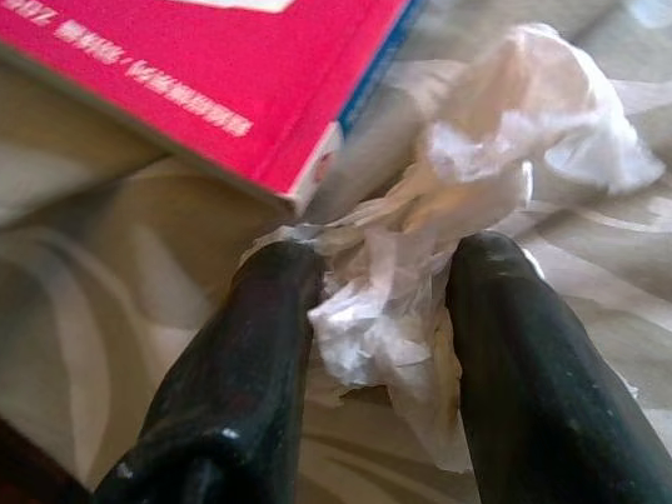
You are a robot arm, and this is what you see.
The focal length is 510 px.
### What is the direct line distance between the pink-backed comic book near [205, 26] and the point at [179, 238]?
4.0cm

### What is the direct line distance between the point at [91, 445] and the point at [585, 189]?
11.9cm

### What is the direct line distance between the point at [645, 195] and the point at [74, 423]?
13.0cm

### What is the direct line distance between the point at [128, 6] and the point at [648, 287]?
10.7cm

